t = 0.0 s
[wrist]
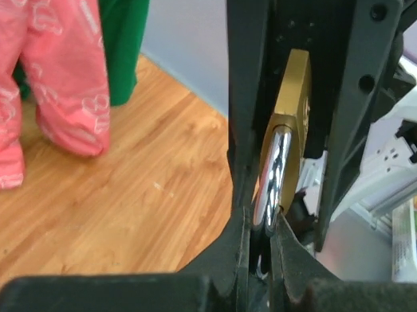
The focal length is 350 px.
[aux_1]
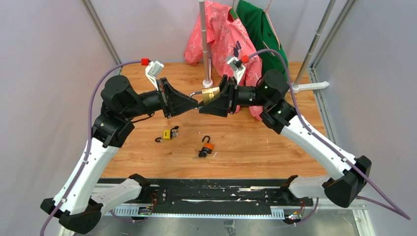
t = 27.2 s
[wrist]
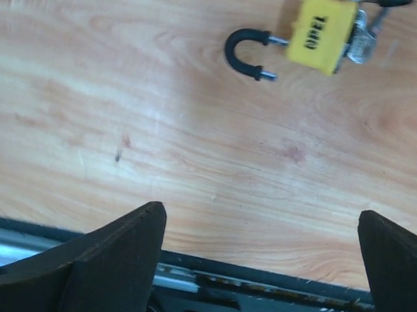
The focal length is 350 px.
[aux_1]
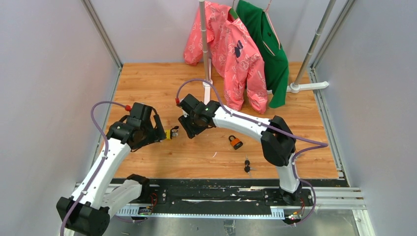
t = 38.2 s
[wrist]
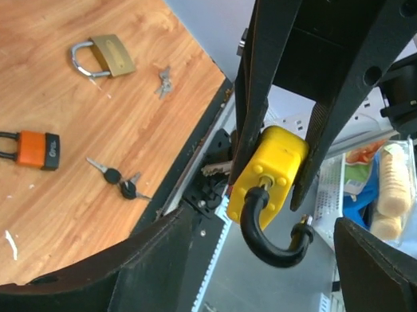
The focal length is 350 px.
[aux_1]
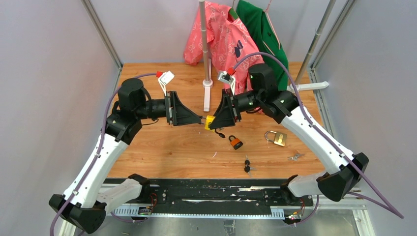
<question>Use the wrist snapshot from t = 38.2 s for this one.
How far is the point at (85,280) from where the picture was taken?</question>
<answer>The point at (85,280) lies at roughly 7.2 cm from the camera.</answer>
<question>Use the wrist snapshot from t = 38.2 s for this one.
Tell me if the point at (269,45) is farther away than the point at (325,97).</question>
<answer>No</answer>
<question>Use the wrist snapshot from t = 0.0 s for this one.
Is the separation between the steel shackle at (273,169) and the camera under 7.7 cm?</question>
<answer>No</answer>
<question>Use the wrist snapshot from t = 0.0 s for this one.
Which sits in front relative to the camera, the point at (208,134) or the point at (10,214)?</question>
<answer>Comparing the point at (208,134) and the point at (10,214), the smaller distance from the camera belongs to the point at (10,214).</answer>
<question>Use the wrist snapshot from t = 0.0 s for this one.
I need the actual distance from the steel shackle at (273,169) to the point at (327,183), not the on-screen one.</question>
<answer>The distance separating the steel shackle at (273,169) and the point at (327,183) is roughly 4.5 cm.</answer>
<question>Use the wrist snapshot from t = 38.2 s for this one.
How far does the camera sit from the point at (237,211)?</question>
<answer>The point at (237,211) appears at a camera distance of 17.5 cm.</answer>
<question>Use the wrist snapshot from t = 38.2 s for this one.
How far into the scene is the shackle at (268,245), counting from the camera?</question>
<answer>By my estimate, the shackle at (268,245) is 12.9 cm from the camera.</answer>
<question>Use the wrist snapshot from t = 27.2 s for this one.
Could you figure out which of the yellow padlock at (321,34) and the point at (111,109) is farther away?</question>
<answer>Seen from the camera, of the yellow padlock at (321,34) and the point at (111,109) the further one is the point at (111,109).</answer>
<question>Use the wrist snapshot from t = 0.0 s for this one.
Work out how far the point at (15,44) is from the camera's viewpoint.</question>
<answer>The photo places the point at (15,44) at a depth of 38.8 cm.</answer>
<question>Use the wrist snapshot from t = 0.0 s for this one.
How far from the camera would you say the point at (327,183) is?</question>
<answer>The point at (327,183) is at a depth of 15.5 cm.</answer>
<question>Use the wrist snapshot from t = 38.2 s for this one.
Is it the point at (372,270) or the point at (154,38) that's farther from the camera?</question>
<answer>In terms of distance to the camera, between the point at (372,270) and the point at (154,38) the larger belongs to the point at (154,38).</answer>
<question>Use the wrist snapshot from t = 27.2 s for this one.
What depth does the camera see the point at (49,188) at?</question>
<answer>The camera sees the point at (49,188) at a depth of 29.0 cm.</answer>
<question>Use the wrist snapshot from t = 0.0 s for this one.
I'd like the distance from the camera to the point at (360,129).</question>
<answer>Relative to the camera, the point at (360,129) sits at a depth of 15.5 cm.</answer>
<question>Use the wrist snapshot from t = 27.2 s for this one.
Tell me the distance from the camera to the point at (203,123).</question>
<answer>The point at (203,123) sits 26.9 cm from the camera.</answer>
